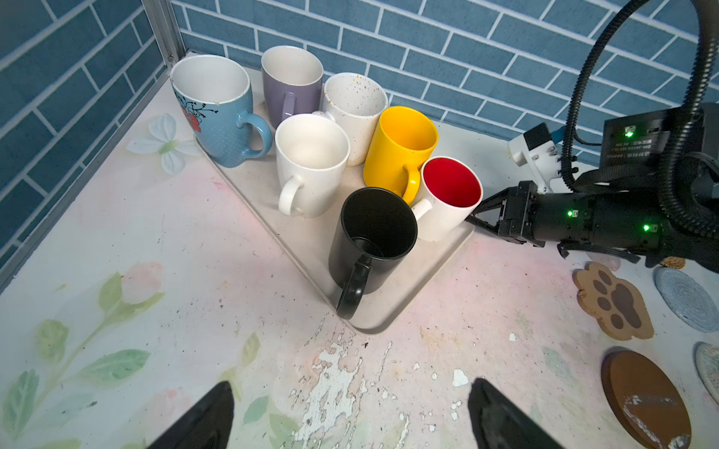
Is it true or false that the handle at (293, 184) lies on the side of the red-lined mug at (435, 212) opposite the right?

true

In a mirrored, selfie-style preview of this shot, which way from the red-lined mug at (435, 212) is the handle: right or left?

right

